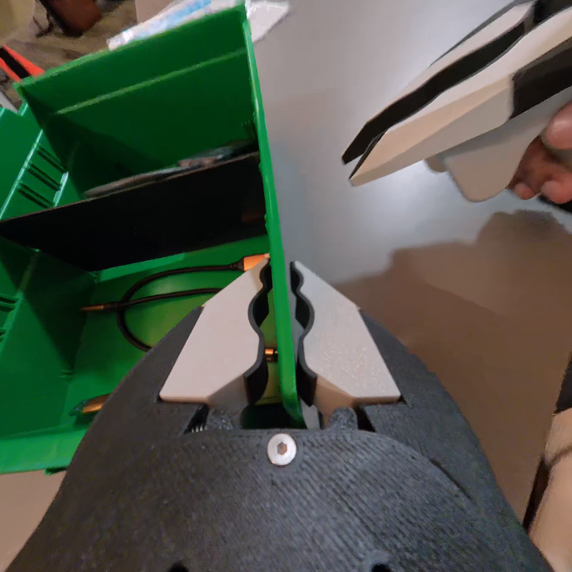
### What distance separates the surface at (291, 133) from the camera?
~26.9 cm

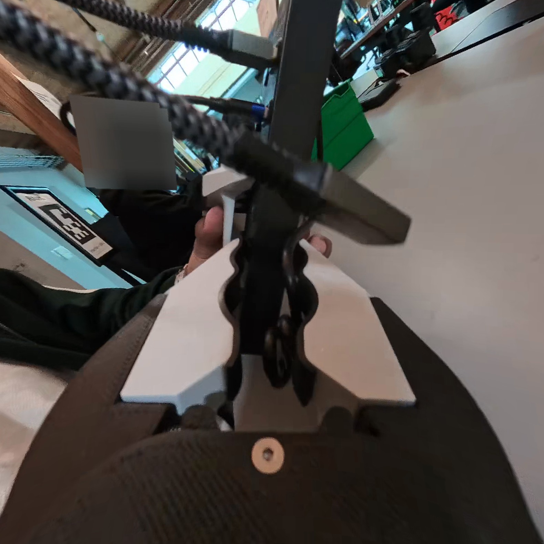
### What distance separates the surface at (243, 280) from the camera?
~14.3 cm

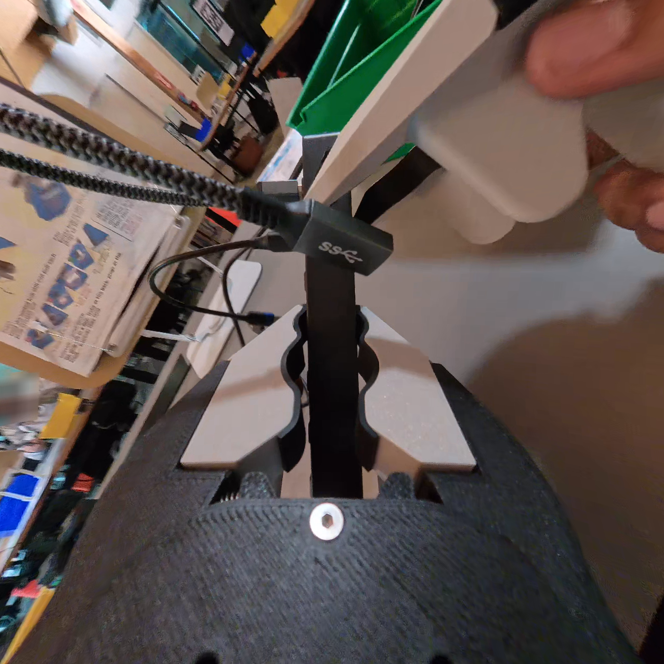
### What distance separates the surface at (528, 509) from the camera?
~5.6 cm

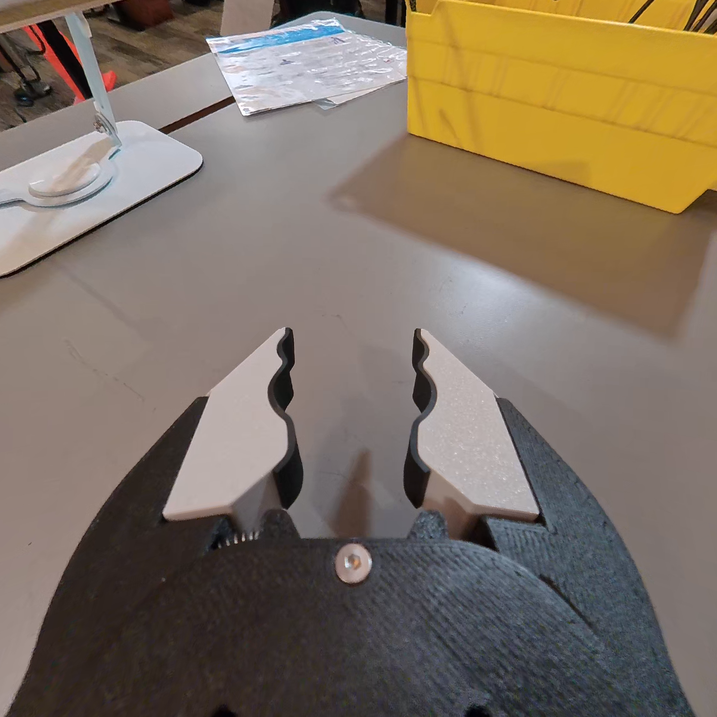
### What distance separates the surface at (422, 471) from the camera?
~7.1 cm

